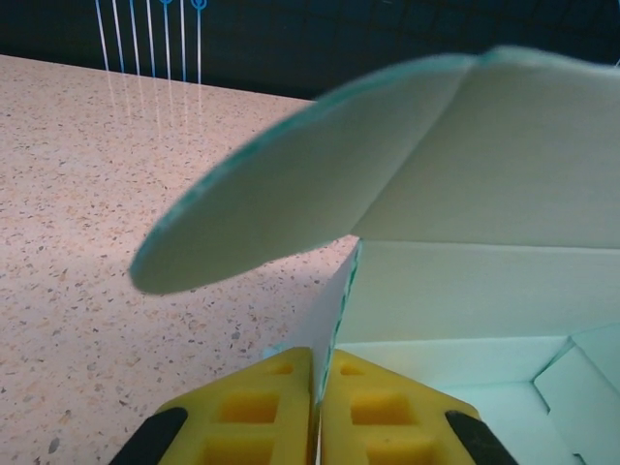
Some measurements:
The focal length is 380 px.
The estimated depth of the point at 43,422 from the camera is 15.2 cm.
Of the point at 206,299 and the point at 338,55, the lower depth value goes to the point at 206,299.
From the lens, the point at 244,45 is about 45.0 cm away.
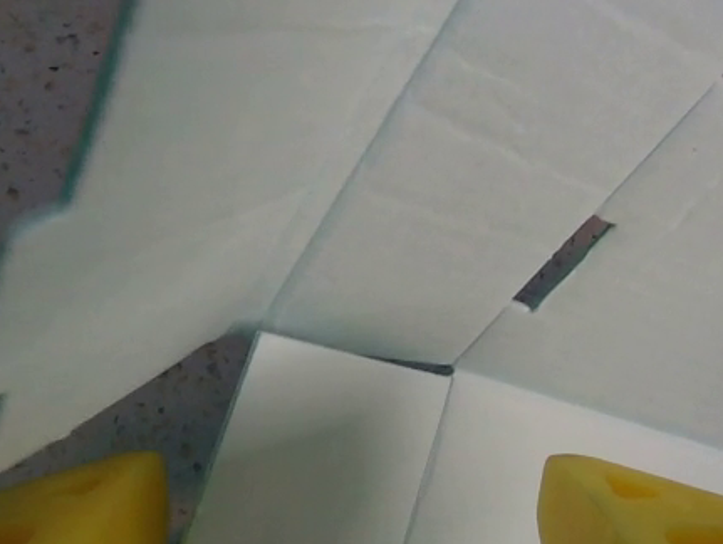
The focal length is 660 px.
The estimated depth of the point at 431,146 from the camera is 8.1 cm.
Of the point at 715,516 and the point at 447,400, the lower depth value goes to the point at 715,516.
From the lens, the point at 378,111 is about 7.6 cm away.
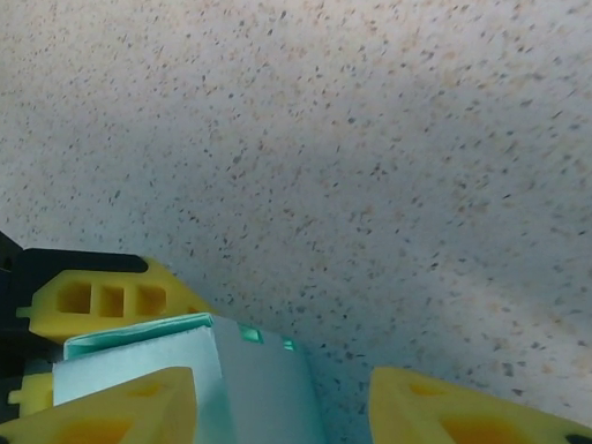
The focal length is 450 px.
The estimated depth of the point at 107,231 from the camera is 26.6 cm.
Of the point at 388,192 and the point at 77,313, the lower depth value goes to the point at 77,313.
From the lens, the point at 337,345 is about 19.1 cm away.
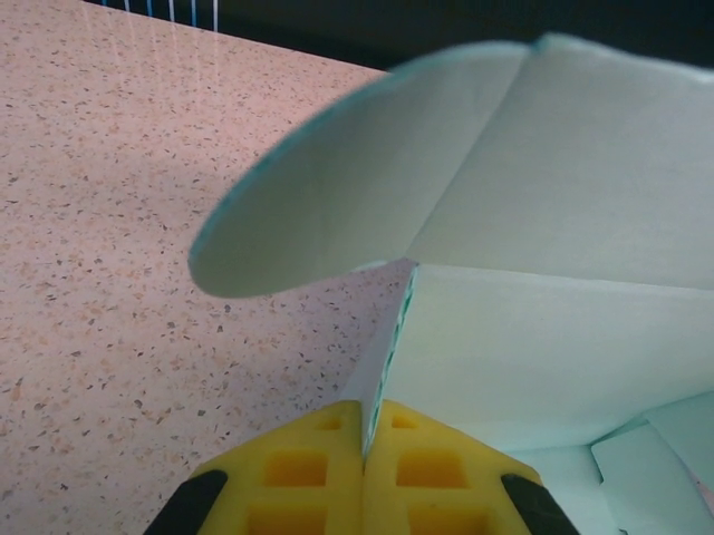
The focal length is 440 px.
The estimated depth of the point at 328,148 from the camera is 5.1 cm.
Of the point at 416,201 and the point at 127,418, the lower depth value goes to the point at 416,201.
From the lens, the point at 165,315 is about 20.5 cm away.
